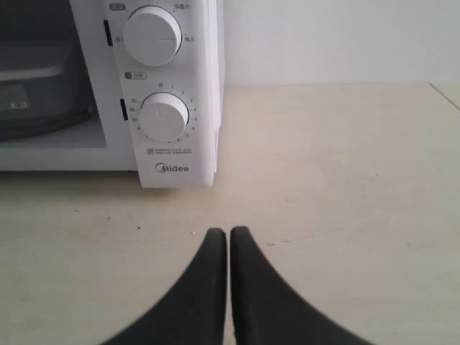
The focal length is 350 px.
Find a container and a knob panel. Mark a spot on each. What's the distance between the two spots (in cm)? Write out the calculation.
Container: pixel (37, 79), depth ≈ 41.7 cm
Knob panel: pixel (163, 116), depth ≈ 32.7 cm
Gap in the image plane ≈ 17.2 cm
Depth gap = 41.7 - 32.7 = 9.0 cm
Total distance = √(gap in the image plane² + depth gap²) = √(17.2² + 9.0²) = 19.4 cm
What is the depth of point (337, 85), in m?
0.665
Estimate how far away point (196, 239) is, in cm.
35.2
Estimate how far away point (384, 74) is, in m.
0.646
